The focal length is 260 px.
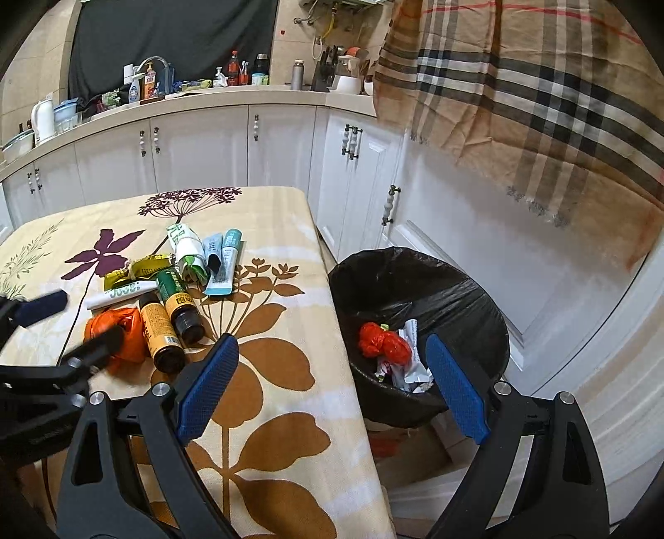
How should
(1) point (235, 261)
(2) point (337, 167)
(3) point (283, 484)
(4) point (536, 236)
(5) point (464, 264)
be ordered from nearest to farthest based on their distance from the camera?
(3) point (283, 484) < (1) point (235, 261) < (4) point (536, 236) < (5) point (464, 264) < (2) point (337, 167)

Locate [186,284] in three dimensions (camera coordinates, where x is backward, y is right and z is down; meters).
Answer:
(-0.198, -0.129, 0.015)

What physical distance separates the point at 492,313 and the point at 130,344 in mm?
432

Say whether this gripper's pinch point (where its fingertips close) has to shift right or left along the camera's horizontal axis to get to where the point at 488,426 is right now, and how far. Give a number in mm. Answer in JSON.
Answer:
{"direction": "right", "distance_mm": 45}

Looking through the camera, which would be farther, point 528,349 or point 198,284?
point 528,349

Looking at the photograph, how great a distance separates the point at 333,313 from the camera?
0.662 feet

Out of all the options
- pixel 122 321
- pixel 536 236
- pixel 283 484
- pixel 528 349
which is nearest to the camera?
pixel 283 484

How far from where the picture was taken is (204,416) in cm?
7.1

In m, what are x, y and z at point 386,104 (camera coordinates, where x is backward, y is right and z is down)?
(-0.478, 0.119, -0.362)

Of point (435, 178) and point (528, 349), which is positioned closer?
point (528, 349)

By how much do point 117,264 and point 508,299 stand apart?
1.871 feet

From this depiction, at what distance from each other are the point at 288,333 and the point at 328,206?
3.354 ft

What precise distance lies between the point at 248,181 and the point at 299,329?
1063 mm

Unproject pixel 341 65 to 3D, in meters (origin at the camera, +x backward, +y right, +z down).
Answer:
(-1.022, 0.043, -1.044)

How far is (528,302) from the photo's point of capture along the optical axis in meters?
0.329

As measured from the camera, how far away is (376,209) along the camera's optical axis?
75.8 centimetres

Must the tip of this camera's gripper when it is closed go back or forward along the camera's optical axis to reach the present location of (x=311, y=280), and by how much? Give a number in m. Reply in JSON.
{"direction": "forward", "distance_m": 0.097}

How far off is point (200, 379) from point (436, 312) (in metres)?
0.389

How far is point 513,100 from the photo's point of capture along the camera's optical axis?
0.235 metres

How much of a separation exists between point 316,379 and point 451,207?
0.453 m

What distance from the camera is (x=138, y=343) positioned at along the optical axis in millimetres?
129

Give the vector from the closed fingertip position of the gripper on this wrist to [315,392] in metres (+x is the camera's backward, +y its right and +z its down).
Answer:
(-0.017, -0.012, 0.041)

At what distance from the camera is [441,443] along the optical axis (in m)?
0.560

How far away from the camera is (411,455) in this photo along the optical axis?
1.781 ft

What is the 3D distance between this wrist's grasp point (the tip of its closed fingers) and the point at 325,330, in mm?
59

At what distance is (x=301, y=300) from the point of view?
0.206m

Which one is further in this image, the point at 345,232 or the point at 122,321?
the point at 345,232
